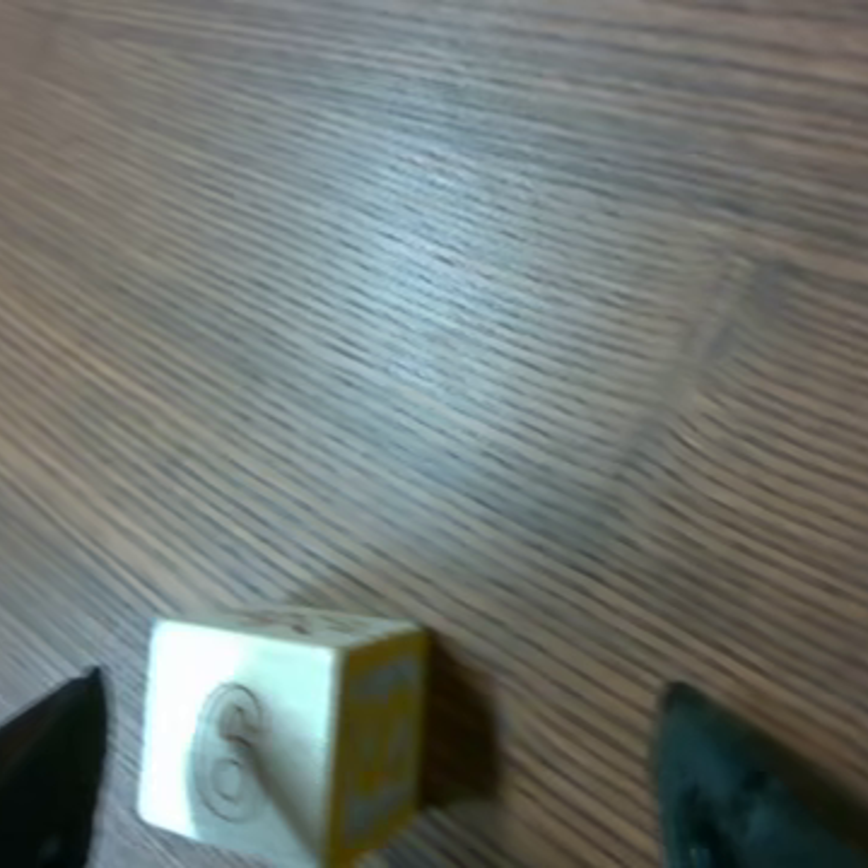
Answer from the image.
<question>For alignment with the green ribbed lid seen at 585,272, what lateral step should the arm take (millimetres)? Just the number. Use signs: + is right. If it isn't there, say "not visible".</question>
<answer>not visible</answer>
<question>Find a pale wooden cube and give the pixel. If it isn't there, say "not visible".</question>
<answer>256,751</answer>
